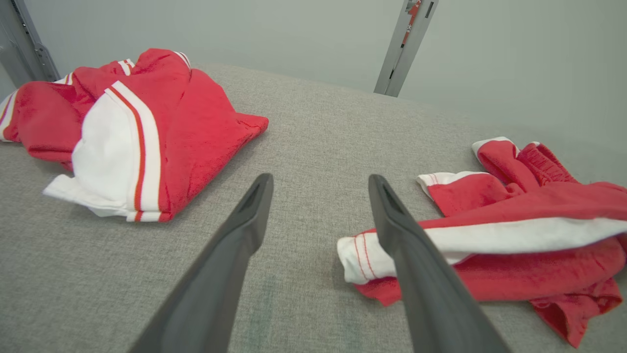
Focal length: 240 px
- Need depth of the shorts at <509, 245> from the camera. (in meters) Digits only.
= 0.132
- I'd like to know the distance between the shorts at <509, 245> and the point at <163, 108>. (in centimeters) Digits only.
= 26.2
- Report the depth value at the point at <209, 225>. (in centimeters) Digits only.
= 16.4
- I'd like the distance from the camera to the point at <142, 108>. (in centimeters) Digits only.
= 19.5
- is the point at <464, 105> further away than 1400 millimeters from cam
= No.
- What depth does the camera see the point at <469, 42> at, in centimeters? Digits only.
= 59.6
